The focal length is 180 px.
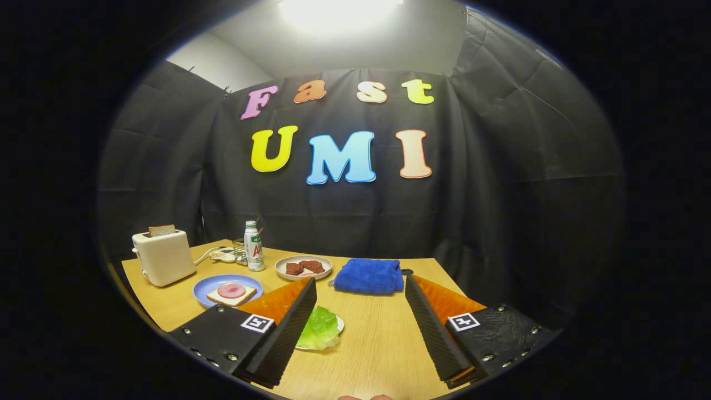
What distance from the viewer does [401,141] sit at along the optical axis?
0.848m

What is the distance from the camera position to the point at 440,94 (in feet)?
2.760

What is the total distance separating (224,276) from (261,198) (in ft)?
2.042

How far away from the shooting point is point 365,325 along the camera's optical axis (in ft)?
0.920

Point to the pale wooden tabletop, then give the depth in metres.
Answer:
(377, 339), 0.231 metres

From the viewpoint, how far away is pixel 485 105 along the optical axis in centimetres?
61.5

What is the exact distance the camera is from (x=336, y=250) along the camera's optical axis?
0.859 metres

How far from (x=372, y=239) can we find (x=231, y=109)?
1492 millimetres

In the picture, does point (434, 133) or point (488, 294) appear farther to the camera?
point (434, 133)

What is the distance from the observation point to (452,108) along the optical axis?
0.817 metres

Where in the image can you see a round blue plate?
(206, 286)

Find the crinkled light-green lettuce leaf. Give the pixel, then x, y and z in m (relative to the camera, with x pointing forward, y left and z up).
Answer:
(318, 329), at (0.239, 0.075, -0.242)

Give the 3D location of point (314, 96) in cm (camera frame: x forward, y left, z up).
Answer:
(91.3, 29.4, 79.6)

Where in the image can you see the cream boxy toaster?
(162, 256)

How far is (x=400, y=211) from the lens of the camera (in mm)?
839

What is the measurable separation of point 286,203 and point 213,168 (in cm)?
67.8

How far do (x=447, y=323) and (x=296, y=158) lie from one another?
0.999 meters

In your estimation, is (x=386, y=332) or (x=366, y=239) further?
(x=366, y=239)

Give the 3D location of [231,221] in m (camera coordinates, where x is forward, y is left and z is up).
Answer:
(0.905, 0.791, -0.100)

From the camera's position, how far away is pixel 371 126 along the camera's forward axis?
2.847 feet

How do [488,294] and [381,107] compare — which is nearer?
[488,294]
